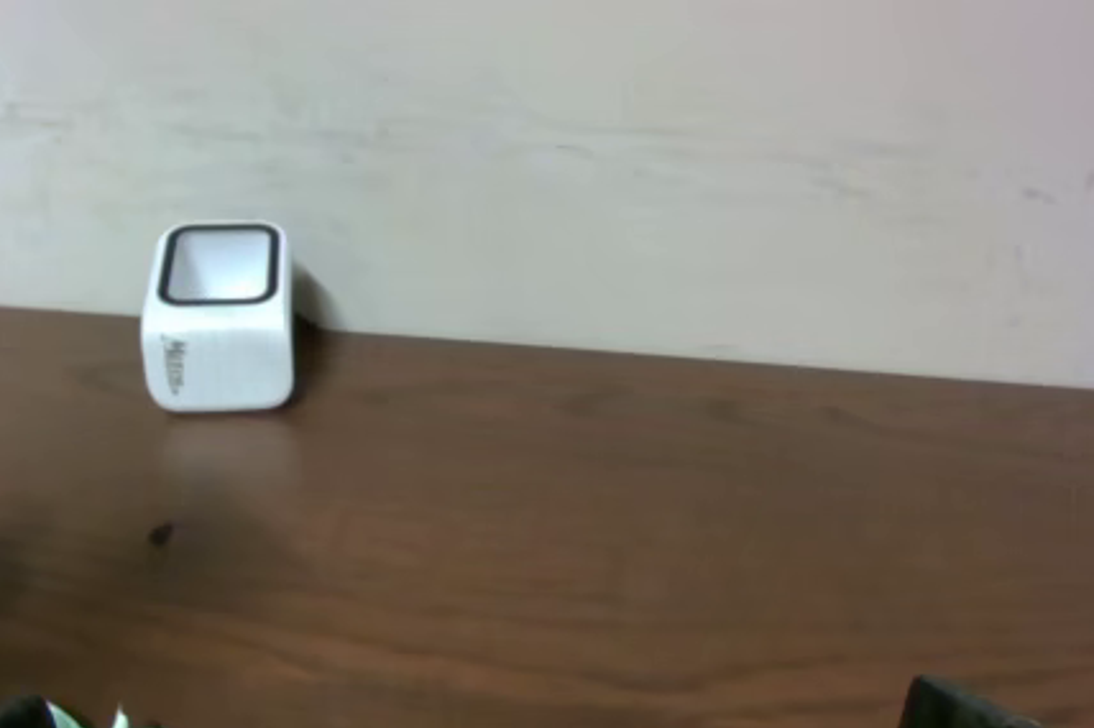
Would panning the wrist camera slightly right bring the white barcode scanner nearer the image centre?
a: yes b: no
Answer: b
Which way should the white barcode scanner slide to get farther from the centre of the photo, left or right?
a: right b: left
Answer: b
